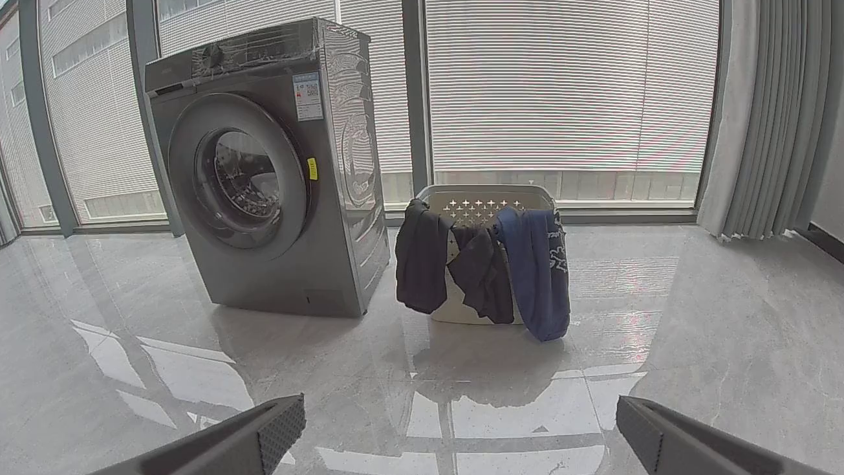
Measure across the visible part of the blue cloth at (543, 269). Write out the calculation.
True size ≈ 14.2 cm
Edges: (511, 277), (566, 264)
Apparent size = √((566 − 511)² + (277 − 264)²) = 57 px
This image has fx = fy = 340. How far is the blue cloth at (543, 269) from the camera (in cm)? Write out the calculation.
Distance = focal length × true size / apparent size = 340 × 14.2 / 57 = 84.7 cm
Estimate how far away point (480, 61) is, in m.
1.388
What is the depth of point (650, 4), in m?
1.220
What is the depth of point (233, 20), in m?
1.294
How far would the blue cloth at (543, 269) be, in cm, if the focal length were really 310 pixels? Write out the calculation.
Distance = focal length × true size / apparent size = 310 × 14.2 / 57 = 77.2 cm
